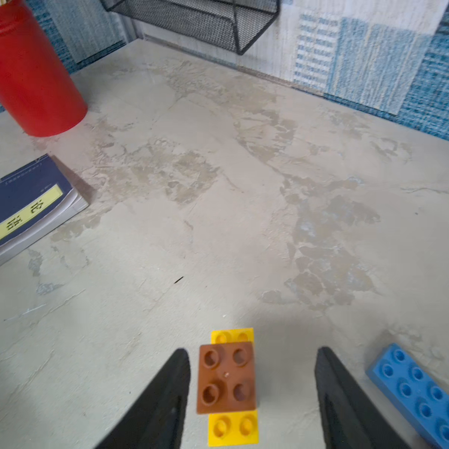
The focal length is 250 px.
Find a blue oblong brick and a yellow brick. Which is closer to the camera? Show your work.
Blue oblong brick: pixel (418, 396), depth ≈ 19.8 cm
Yellow brick: pixel (232, 430), depth ≈ 14.9 cm
Comparison: 14.9 < 19.8
Closer: yellow brick
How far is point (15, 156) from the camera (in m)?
0.392
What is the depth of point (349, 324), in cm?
24.6
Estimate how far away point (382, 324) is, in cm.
24.6
